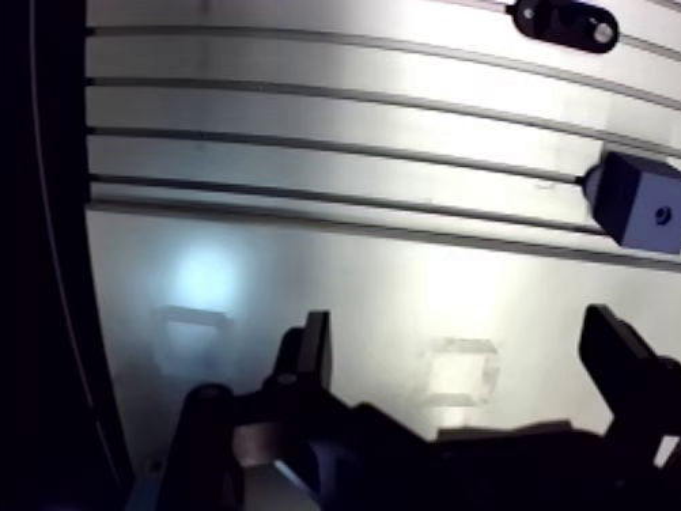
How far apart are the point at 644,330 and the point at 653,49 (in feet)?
1.06

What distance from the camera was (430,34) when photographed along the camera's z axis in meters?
0.42

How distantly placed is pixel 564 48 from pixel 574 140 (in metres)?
0.09

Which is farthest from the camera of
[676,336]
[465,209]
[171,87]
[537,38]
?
[676,336]

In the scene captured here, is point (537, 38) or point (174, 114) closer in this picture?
point (537, 38)

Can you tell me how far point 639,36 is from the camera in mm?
406

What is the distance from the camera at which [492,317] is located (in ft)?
1.75

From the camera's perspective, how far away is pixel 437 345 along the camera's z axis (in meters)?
0.55

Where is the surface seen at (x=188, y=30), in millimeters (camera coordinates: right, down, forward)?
(-141, -205, 431)

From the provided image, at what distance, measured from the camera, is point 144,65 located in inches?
17.36

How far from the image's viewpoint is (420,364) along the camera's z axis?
1.844 feet

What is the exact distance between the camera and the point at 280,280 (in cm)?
52.1

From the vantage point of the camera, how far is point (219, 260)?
1.686ft

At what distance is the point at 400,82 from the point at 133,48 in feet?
0.82

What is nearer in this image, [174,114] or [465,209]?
[174,114]

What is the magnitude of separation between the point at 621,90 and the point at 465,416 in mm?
410

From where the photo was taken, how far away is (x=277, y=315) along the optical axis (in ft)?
1.78

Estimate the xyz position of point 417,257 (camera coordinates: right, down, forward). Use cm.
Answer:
(7.5, 0.2, 50.6)

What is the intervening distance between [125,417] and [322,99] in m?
0.47

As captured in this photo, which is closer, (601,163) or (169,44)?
(169,44)

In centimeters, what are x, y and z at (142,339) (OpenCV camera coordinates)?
(-22.7, 9.5, 56.1)

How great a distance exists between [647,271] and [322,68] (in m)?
0.40

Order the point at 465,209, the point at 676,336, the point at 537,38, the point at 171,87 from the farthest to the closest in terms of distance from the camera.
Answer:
the point at 676,336 > the point at 465,209 > the point at 171,87 > the point at 537,38
